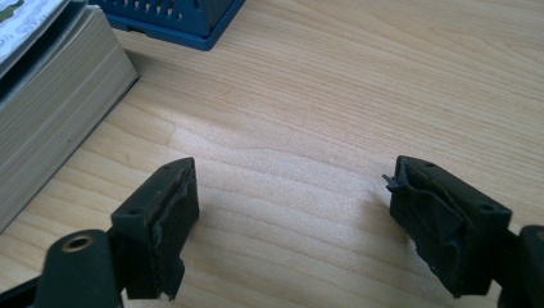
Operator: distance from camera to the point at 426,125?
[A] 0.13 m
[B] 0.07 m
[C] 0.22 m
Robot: [A] 0.13 m
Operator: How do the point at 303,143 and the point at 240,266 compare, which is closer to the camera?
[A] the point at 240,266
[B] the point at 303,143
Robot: [A] the point at 240,266
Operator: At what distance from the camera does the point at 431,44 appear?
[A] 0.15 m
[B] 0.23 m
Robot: [A] 0.15 m
